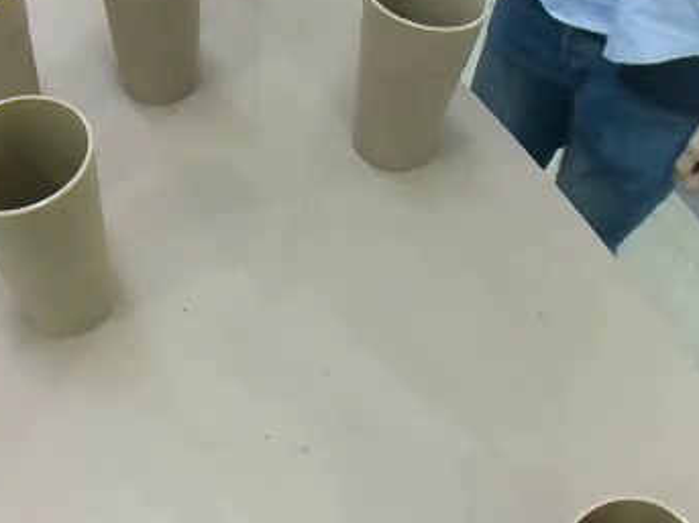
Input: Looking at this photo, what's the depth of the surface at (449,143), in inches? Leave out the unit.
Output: 24.8
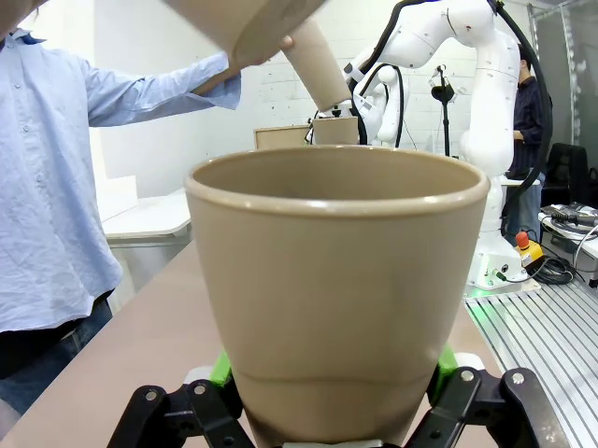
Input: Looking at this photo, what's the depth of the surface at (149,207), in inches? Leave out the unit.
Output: 57.0
